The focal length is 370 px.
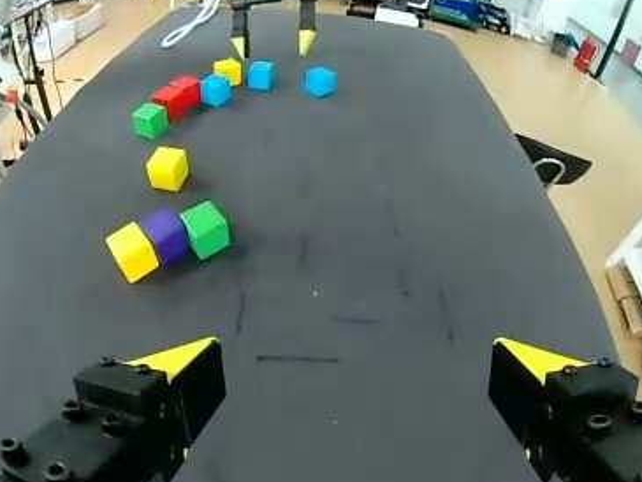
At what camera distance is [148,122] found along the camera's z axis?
37.7 cm

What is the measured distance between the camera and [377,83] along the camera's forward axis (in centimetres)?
53.5

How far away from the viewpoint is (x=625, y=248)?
1.239 m

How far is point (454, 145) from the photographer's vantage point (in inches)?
17.61

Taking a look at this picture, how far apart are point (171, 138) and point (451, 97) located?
42.4 cm

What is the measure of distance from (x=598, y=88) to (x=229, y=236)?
4400mm

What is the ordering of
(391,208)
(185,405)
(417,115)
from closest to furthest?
(185,405), (391,208), (417,115)

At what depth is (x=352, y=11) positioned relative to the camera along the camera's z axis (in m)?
2.910

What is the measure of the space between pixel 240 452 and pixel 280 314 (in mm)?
109

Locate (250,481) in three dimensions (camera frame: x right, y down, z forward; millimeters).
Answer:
(-48, 150, 194)

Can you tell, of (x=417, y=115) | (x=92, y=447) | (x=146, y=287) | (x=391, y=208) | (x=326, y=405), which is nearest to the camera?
(x=92, y=447)

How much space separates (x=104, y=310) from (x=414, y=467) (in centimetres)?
25.2

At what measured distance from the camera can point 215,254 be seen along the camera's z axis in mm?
305

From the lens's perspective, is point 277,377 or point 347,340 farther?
point 347,340

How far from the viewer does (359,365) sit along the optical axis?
255 mm

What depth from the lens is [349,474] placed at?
203 mm

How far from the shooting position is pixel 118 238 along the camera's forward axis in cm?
26.6

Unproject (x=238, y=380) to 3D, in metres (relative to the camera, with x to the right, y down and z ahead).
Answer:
(-0.058, 0.096, 0.239)

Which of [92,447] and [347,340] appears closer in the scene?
[92,447]

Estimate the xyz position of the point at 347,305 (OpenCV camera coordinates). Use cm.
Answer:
(2.0, 5.0, 28.6)

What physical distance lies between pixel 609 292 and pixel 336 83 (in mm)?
1506

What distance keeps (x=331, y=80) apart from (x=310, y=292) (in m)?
0.325

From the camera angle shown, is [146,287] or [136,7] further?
[136,7]
